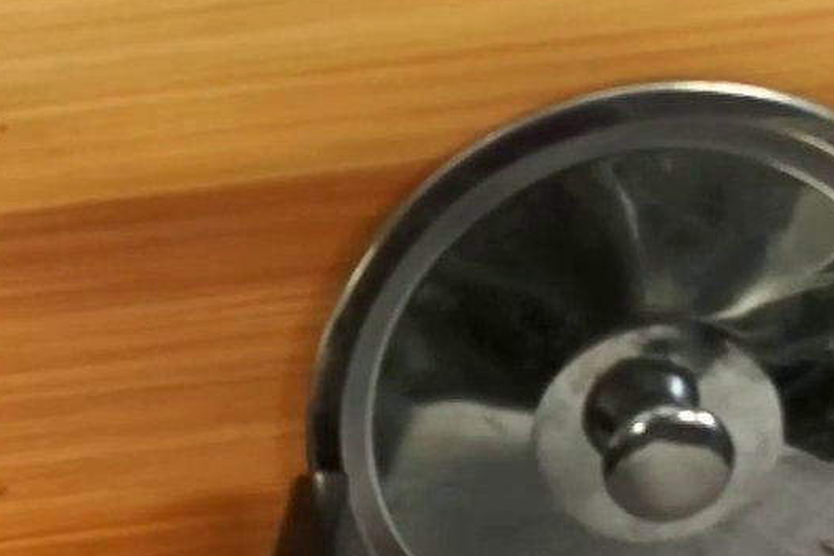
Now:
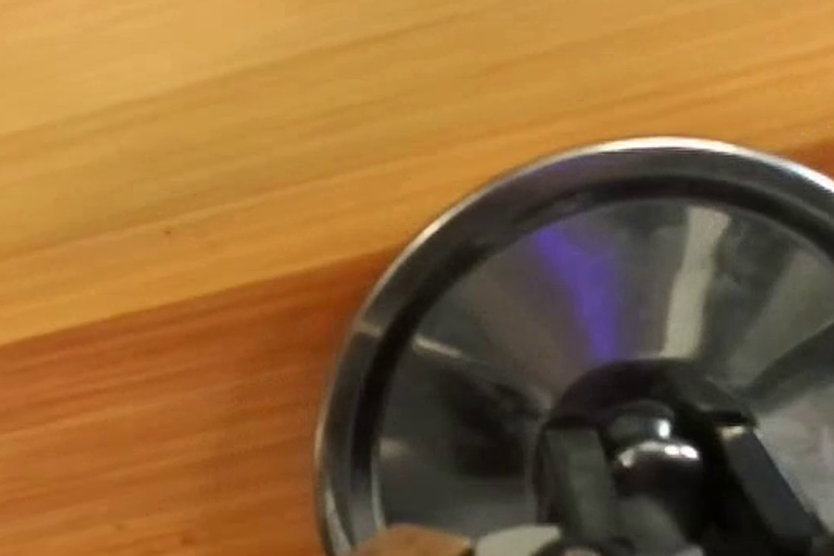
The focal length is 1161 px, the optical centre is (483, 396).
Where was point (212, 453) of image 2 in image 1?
[38, 396]
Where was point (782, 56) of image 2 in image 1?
[754, 16]
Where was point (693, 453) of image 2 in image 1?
moved
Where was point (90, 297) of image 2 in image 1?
out of view
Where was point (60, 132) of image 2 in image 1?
out of view
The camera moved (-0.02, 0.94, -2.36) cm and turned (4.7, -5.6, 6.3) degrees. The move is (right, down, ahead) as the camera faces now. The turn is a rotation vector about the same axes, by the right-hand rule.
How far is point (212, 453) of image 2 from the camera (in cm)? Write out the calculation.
Same point in image 1: (38, 396)
Lens distortion: small
Without the rotation = (38, 396) rotated by (-4.7, 5.6, -6.3) degrees = (170, 531)
Disparity in y = 531 − 453 = 78 px
Pixels from centre = 531 − 396 = 135 px
Depth = (focal length × move down − pixels from centre × move ahead) / disparity = (1161 × 0.94 − 135 × (-2.36)) / 78 = (1091.34 − (-318.6)) / 78 = 1409.94 / 78 = 18.1 cm
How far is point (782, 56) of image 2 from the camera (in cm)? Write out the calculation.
Same point in image 1: (754, 16)
Lens distortion: small
Without the rotation = (754, 16) rotated by (-4.7, 5.6, -6.3) degrees = (830, 77)
Disparity in x = 830 − 782 = 48 px
Pixels from centre = 830 − 483 = 347 px
Depth = (focal length × move right − pixels from centre × move ahead) / disparity = (1161 × (-0.02) − 347 × (-2.36)) / 48 = (-23.22 − (-818.92)) / 48 = 795.7 / 48 = 16.6 cm
